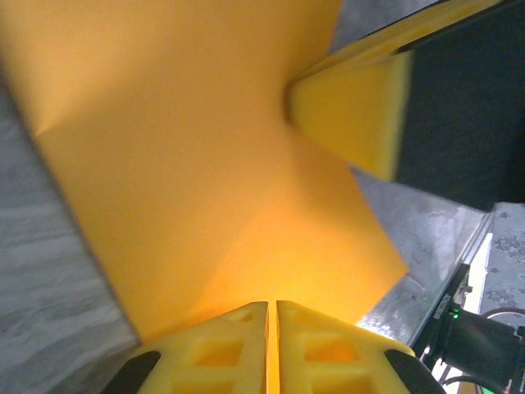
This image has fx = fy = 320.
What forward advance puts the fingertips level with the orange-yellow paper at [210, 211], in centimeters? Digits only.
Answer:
1.4
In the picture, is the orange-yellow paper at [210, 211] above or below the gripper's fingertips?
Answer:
above
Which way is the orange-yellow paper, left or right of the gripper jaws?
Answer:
left
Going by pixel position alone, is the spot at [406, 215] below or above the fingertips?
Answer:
above
